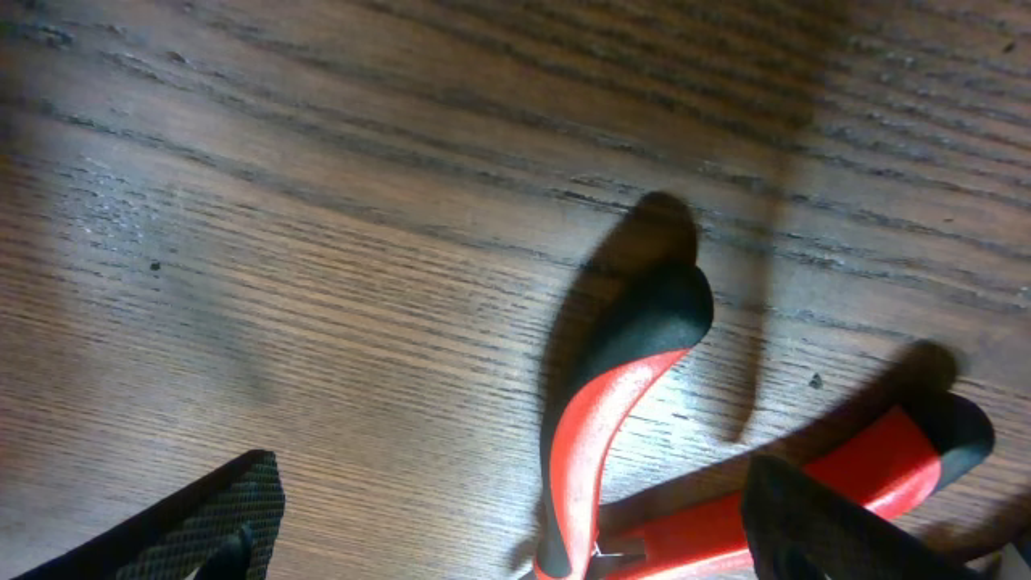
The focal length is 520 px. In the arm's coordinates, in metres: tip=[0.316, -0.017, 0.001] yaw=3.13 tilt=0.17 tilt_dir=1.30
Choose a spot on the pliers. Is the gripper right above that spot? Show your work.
Pliers: pixel (925, 443)
Where the gripper would land: (512, 430)
Error right in the picture ≈ 0.067 m
Error up in the picture ≈ 0.016 m, ignoring height (the point only appears below the landing spot because of the viewpoint)
Picture right, in the arm's axes = (cos(yaw), sin(yaw)) = (cos(3.13), sin(3.13)) = (-1.000, 0.012)
Picture up, in the arm's axes = (-sin(yaw), cos(yaw)) = (-0.012, -1.000)
Move = error right × picture right + error up × picture up = 0.067 × (-1.000, 0.012) + 0.016 × (-0.012, -1.000) = (-0.067, -0.015) m
Target = tip + move = (0.316, -0.017) + (-0.067, -0.015) = (0.249, -0.032) m
Length of the move = √((-0.067)² + (-0.015)²) = 0.069 m
Lined up (within 0.02 m)? 0.069 ≥ 0.02, so no
